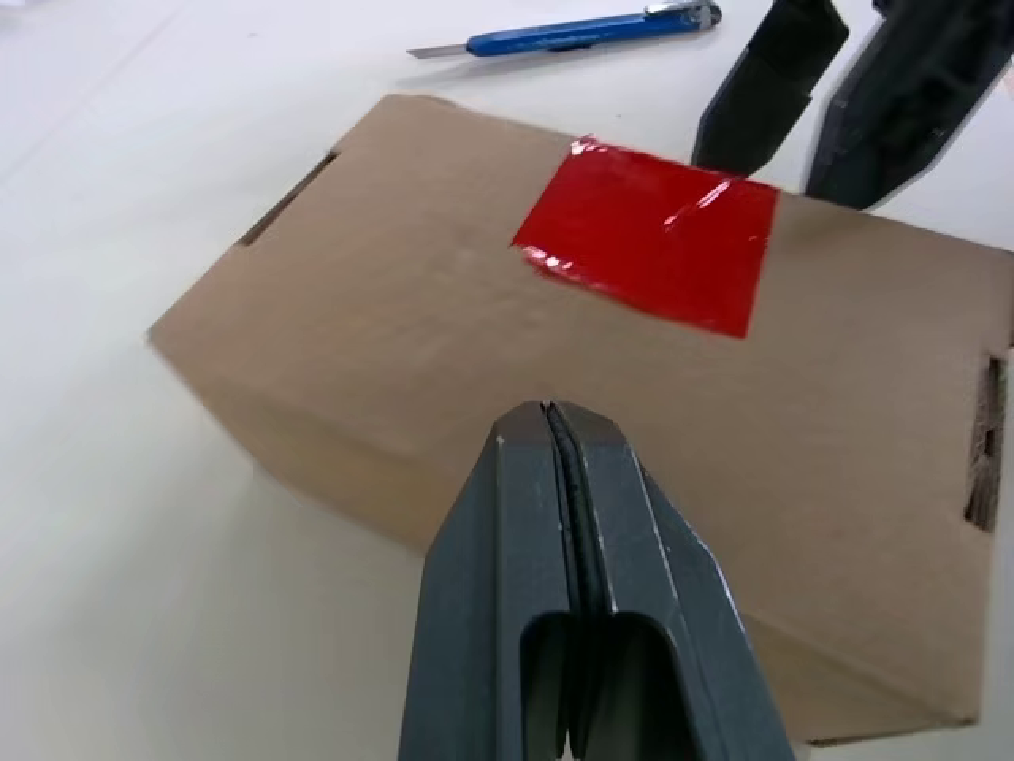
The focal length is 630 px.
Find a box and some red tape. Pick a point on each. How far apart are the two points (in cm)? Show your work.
Box: at (818, 427), depth ~ 9.8 cm
Red tape: at (667, 237), depth ~ 12.0 cm
Gap in the image plane ~ 4.0 cm
Depth gap = 12.0 - 9.8 = 2.2 cm
Distance = sqrt(gap in the image plane**2 + depth gap**2) = sqrt(4.0**2 + 2.2**2) = 4.6 cm
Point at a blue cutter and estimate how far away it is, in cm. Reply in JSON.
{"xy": [639, 24], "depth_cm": 25.8}
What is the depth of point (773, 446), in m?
0.097
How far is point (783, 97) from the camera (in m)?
0.166
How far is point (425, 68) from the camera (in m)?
0.264
